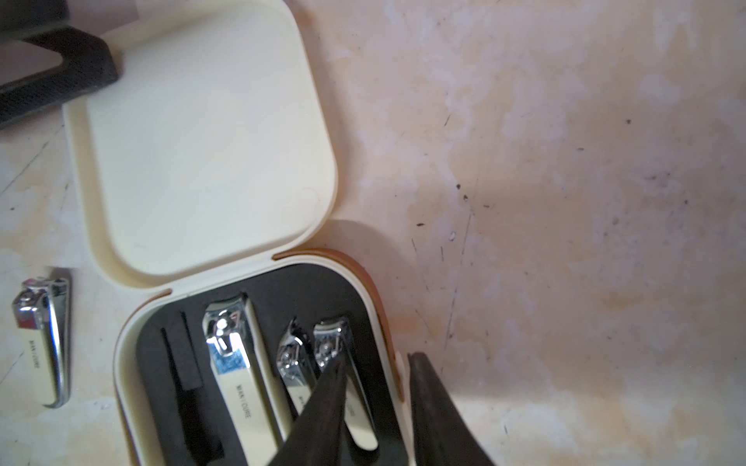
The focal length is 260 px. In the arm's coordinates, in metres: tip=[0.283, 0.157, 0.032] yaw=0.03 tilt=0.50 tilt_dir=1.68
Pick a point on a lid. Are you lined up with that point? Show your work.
Lid: at (210, 133)
Spot straight below the gripper: (376, 359)
Offset right in the picture ≈ -0.073 m
Offset up in the picture ≈ 0.090 m
Picture right, in the arm's axes = (cos(yaw), sin(yaw)) = (cos(0.03), sin(0.03)) = (1.000, 0.030)
Picture up, in the arm's axes = (-sin(yaw), cos(yaw)) = (-0.030, 1.000)
Move = offset right · picture right + offset up · picture up = -0.073 · (1.000, 0.030) + 0.090 · (-0.030, 1.000) = (-0.076, 0.088) m
Goal = tip + move = (0.283, 0.157) + (-0.076, 0.088) = (0.207, 0.245) m
Distance to move = √((-0.076)² + 0.088²) = 0.116 m
Lined up (within 0.02 m)? 0.116 ≥ 0.02, so no
